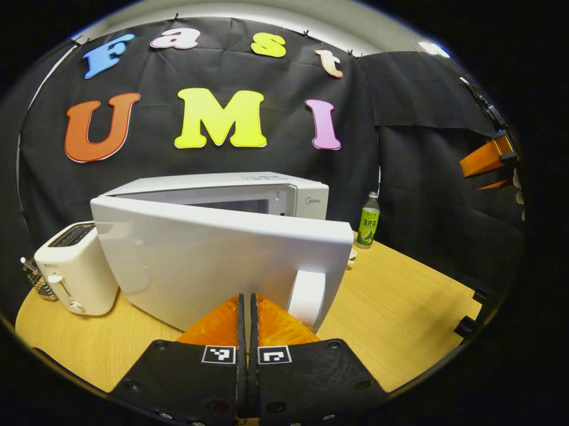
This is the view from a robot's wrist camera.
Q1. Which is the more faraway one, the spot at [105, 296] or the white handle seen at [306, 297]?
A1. spot at [105, 296]

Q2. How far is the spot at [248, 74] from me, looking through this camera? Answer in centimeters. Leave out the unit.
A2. 55.8

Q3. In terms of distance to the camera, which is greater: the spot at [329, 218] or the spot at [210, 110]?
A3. spot at [329, 218]

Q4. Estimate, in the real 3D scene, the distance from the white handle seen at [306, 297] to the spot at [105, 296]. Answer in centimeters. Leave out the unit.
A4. 33.8

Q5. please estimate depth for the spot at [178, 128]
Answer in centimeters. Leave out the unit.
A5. 49.2

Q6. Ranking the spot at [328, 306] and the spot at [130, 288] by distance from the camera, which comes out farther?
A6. spot at [130, 288]

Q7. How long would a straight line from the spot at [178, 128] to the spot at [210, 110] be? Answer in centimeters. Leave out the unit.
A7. 13.5

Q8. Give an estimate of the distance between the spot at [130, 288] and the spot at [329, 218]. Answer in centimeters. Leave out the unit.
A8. 81.3

